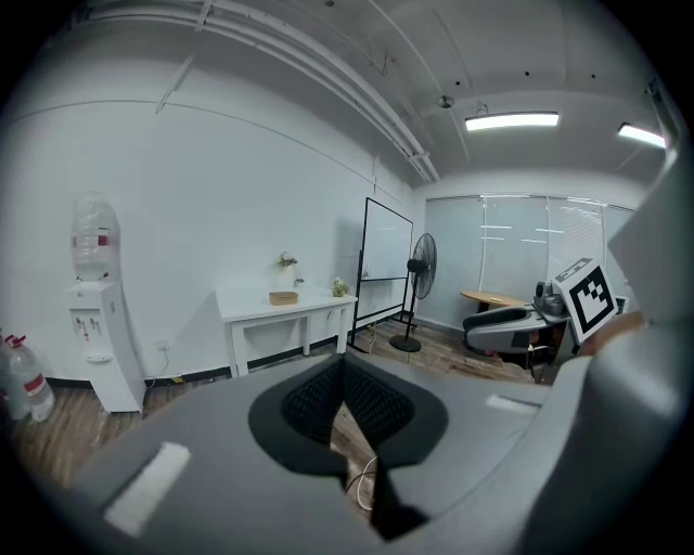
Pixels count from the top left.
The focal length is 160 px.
**In terms of distance to the camera, which is greater: the point at [447, 331] or the point at [367, 213]?
Options: the point at [367, 213] | the point at [447, 331]**
the point at [447, 331]

**What depth would a depth sensor at the camera report for the point at [243, 201]?
Options: 4 ft | 2 ft**
4 ft

**Tell me which of the point at [480, 242] and the point at [432, 153] is more distant from the lens.
Options: the point at [480, 242] | the point at [432, 153]**
the point at [432, 153]

